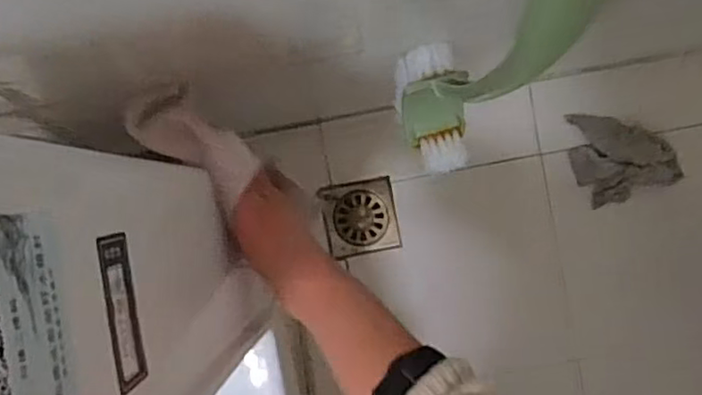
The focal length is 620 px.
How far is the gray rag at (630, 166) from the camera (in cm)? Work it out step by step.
Edges: (569, 161), (679, 162)
Actual span ≈ 15.2 cm
Span in the image = √((679 − 569)² + (162 − 161)²) = 110 px
Distance from the camera = focal length × actual span ÷ span in the image = 620 × 15.2 ÷ 110 = 85.7 cm
